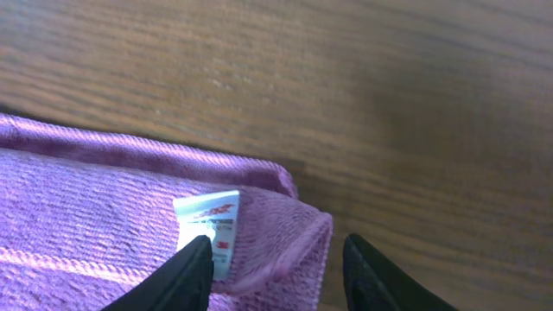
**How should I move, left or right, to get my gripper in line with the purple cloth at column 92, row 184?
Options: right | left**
left

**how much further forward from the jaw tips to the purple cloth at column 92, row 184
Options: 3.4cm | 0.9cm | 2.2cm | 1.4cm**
3.4cm

